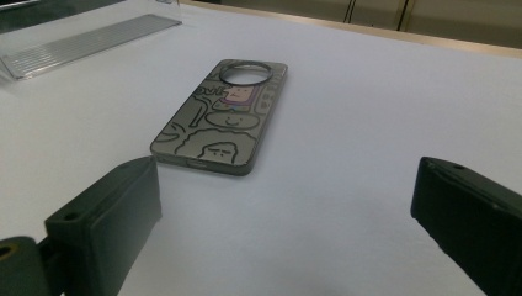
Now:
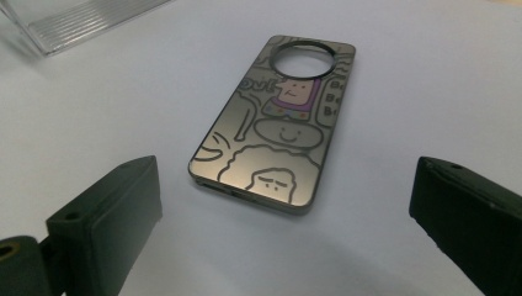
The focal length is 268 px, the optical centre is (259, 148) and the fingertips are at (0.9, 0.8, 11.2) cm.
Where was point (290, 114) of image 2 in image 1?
[234, 108]
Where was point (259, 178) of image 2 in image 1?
[208, 149]
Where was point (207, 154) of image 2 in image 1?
[166, 137]
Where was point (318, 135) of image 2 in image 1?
[255, 119]
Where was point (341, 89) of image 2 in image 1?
[275, 91]
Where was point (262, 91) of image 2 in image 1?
[213, 95]
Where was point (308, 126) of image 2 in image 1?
[248, 115]
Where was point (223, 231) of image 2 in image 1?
[179, 191]
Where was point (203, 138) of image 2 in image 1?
[163, 127]
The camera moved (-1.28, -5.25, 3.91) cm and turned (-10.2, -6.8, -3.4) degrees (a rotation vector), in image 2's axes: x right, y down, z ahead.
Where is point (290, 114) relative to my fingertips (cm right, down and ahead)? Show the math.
In image 1: (234, 108)
Lens distortion: small
Corrected for the turn = (234, 108) rotated by (10.2, 6.8, 3.4) degrees = (270, 57)
Disparity in y = 57 − 114 = -57 px
Pixels from centre = 57 − 148 = -91 px
Depth = (focal length × move down − pixels from centre × move ahead) ÷ disparity = (268 × (-5.25) − (-91) × 3.91) ÷ (-57) = (-1407 − (-355.81)) ÷ (-57) = -1051.19 ÷ (-57) = 18.4 cm
Right of the camera = (x − centre x) × depth ÷ focal length = (290 − 259) × 18.4 ÷ 268 = 2.1 cm
Down from the camera = (y − centre y) × depth ÷ focal length = (114 − 148) × 18.4 ÷ 268 = -2.3 cm
Offset = (right, down, depth) − fingertips = (2.1, -2.3, 18.4) − (0.9, 0.8, 11.2) = (1.2, -3.1, 7.2) cm
Between the fingers? no
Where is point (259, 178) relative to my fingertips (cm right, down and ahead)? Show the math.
In image 1: (208, 149)
Lens distortion: small
Corrected for the turn = (208, 149) rotated by (10.2, 6.8, 3.4) degrees = (241, 99)
Disparity in y = 99 − 178 = -79 px
Pixels from centre = 99 − 148 = -49 px
Depth = (focal length × move down − pixels from centre × move ahead) ÷ disparity = (268 × (-5.25) − (-49) × 3.91) ÷ (-79) = (-1407 − (-191.59)) ÷ (-79) = -1215.41 ÷ (-79) = 15.4 cm
Right of the camera = (x − centre x) × depth ÷ focal length = (259 − 259) × 15.4 ÷ 268 = 0.0 cm
Down from the camera = (y − centre y) × depth ÷ focal length = (178 − 148) × 15.4 ÷ 268 = 1.7 cm
Offset = (right, down, depth) − fingertips = (0.0, 1.7, 15.4) − (0.9, 0.8, 11.2) = (-0.9, 0.9, 4.2) cm
Between the fingers? no
